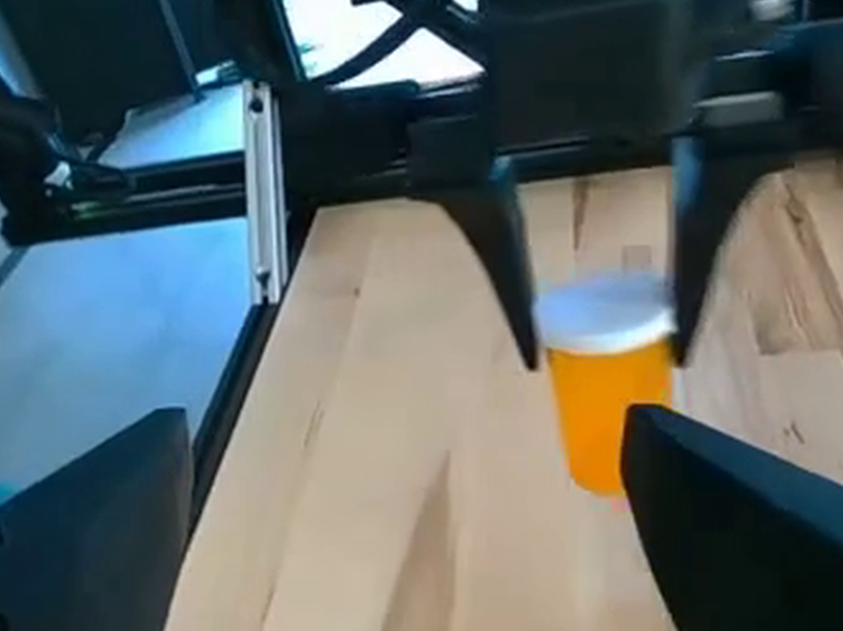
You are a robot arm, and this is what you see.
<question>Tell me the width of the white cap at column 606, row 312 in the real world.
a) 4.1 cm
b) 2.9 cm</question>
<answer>a</answer>
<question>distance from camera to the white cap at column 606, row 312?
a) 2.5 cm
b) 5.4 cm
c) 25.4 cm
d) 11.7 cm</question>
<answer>c</answer>
